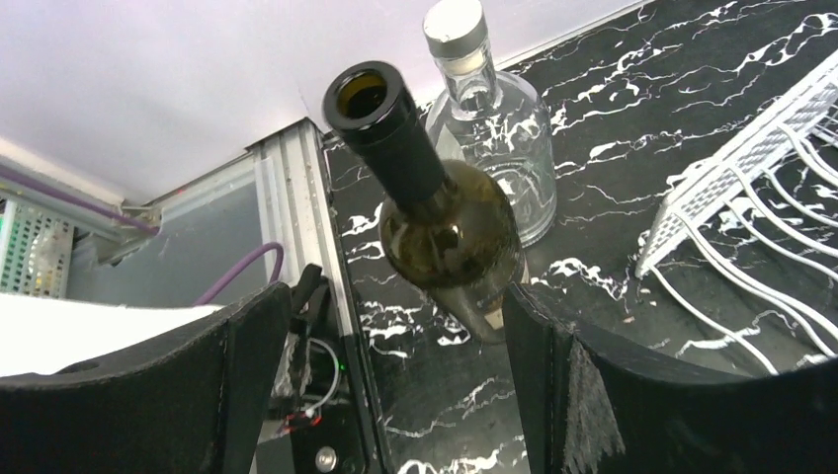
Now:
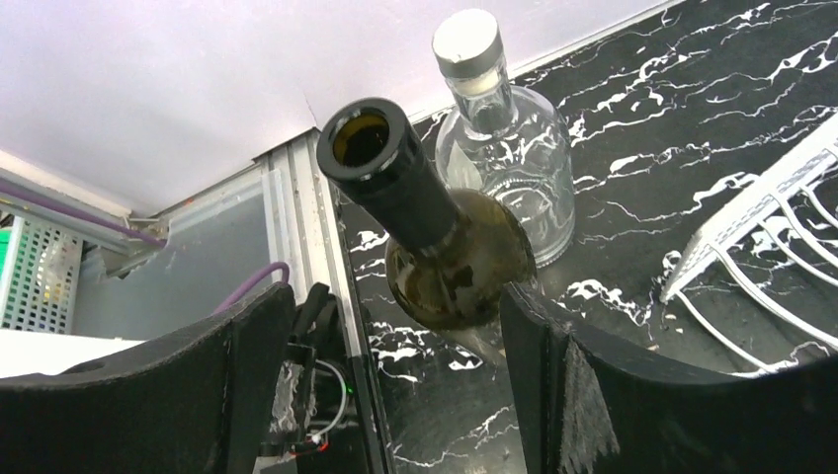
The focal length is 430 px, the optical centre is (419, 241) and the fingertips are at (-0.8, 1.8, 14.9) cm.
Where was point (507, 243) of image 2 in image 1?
[491, 204]
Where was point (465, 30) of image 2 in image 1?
[453, 11]
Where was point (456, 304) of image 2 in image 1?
[444, 263]
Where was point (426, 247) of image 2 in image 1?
[418, 202]
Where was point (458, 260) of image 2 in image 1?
[446, 218]
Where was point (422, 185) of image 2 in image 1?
[415, 140]
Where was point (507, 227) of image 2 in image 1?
[491, 194]
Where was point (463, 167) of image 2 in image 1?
[451, 147]
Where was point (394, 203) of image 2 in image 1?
[390, 154]
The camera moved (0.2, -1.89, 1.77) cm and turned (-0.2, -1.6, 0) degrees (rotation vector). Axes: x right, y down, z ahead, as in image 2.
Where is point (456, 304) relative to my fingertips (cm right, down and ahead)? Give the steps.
Match in image 1: (444, 263)
Lens distortion: small
With the camera's turn undone = (444, 263) rotated by (0.2, 1.6, 0) degrees = (456, 262)
Shift in y = 262 - 304 = -42 px
Pixels from centre = 262 - 241 = 21 px
Depth = (focal length × move down - pixels from centre × move ahead) / shift = (430 × (-1.89) - 21 × 1.77) / (-42) = (-812.7 - 37.17) / (-42) = -849.87 / (-42) = 20.2 cm
Right of the camera = (x - centre x) × depth / focal length = (456 - 419) × 20.2 / 430 = 1.7 cm
Down from the camera = (y - centre y) × depth / focal length = (304 - 241) × 20.2 / 430 = 3.0 cm
From the fingertips = (right, down, depth) - fingertips = (1.7, 3.0, 20.2) - (-0.8, 1.8, 14.9) = (2.5, 1.2, 5.3) cm
Would closing now pinch that exact spot? no
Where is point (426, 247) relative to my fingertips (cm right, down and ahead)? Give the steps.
Match in image 1: (418, 202)
Lens distortion: small
With the camera's turn undone = (418, 202) rotated by (0.2, 1.6, 0) degrees = (430, 200)
Shift in y = 200 - 247 = -47 px
Pixels from centre = 200 - 241 = -41 px
Depth = (focal length × move down - pixels from centre × move ahead) / shift = (430 × (-1.89) - (-41) × 1.77) / (-47) = (-812.7 - (-72.57)) / (-47) = -740.13 / (-47) = 15.7 cm
Right of the camera = (x - centre x) × depth / focal length = (426 - 419) × 15.7 / 430 = 0.3 cm
Down from the camera = (y - centre y) × depth / focal length = (247 - 241) × 15.7 / 430 = 0.2 cm
From the fingertips = (right, down, depth) - fingertips = (0.3, 0.2, 15.7) - (-0.8, 1.8, 14.9) = (1.1, -1.6, 0.8) cm
Would closing now pinch that exact spot? no
